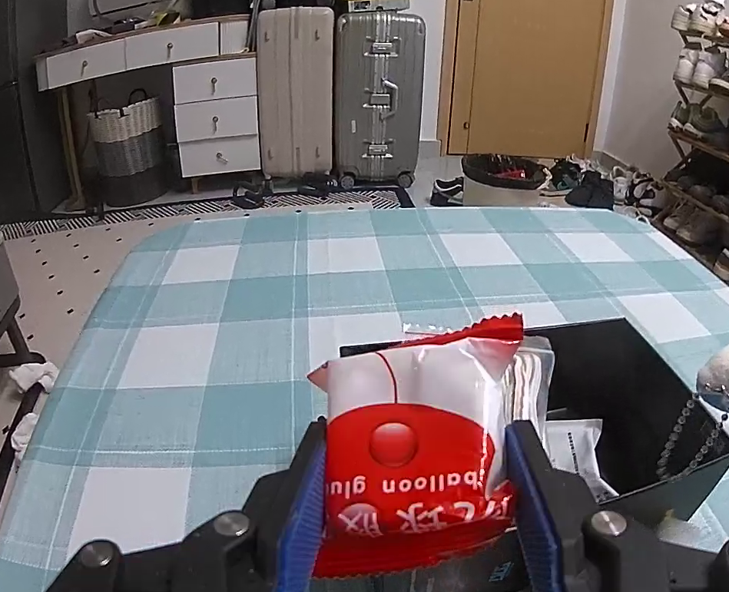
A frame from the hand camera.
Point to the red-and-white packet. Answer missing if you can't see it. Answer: (417,454)
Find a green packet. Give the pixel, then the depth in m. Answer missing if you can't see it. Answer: missing
